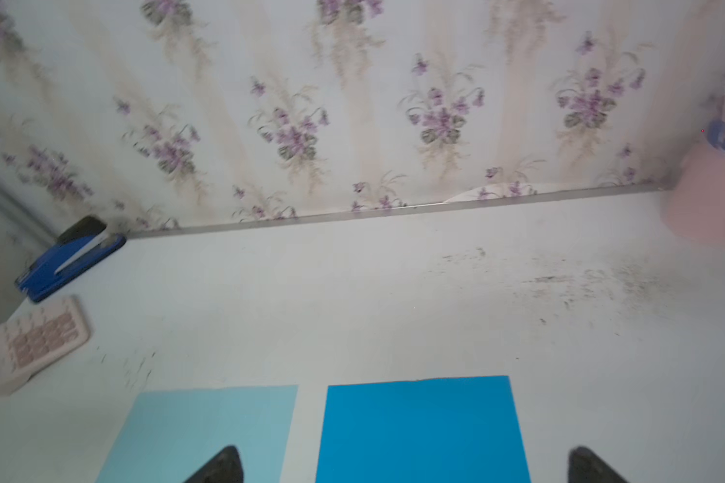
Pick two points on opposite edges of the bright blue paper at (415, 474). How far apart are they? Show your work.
Real size: about 20.8 cm
Edges: (317, 474), (528, 474)
Apparent size = 528 - 317 = 211 px
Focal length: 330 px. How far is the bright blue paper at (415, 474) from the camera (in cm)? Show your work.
Depth = focal length * real size / apparent size = 330 * 20.8 / 211 = 32.5 cm
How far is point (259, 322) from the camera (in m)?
0.460
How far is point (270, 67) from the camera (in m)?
0.468
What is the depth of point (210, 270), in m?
0.538
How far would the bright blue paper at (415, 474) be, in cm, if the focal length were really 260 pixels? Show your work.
Depth = focal length * real size / apparent size = 260 * 20.8 / 211 = 25.6 cm
